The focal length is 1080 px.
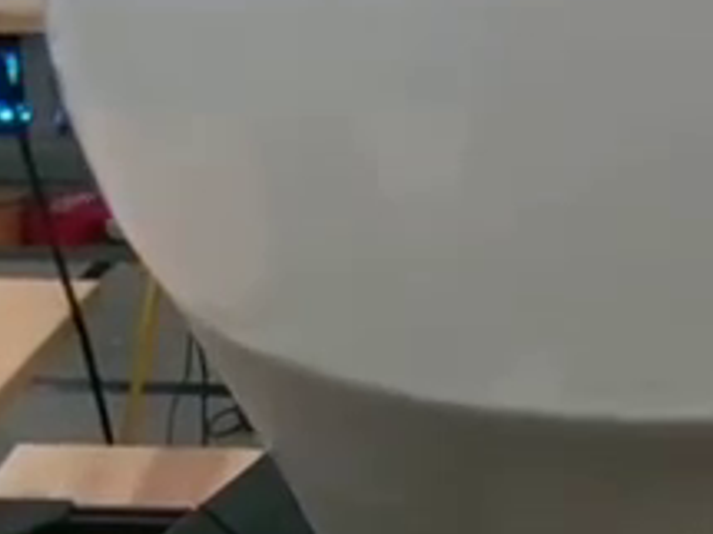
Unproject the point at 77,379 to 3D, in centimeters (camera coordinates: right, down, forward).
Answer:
(-25.9, 10.6, 104.7)

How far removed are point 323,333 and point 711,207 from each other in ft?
0.065

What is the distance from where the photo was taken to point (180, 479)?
2.540ft

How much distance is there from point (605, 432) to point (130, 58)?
0.102 ft

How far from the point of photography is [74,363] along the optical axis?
104.9 cm

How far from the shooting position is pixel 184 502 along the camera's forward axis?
744mm

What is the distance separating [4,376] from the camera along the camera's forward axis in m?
0.915

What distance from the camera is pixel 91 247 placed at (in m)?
2.523

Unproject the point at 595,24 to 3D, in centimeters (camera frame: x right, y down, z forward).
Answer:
(1.1, -1.1, 4.7)

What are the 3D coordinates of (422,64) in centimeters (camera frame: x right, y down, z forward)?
(0.3, -0.9, 5.0)

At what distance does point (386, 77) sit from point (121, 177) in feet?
0.057

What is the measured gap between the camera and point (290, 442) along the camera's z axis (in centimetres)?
6.2

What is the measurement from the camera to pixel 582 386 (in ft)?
0.165

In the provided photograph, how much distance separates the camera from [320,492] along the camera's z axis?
6.4 cm

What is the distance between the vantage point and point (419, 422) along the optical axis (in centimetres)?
5.4

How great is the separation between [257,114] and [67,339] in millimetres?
1014
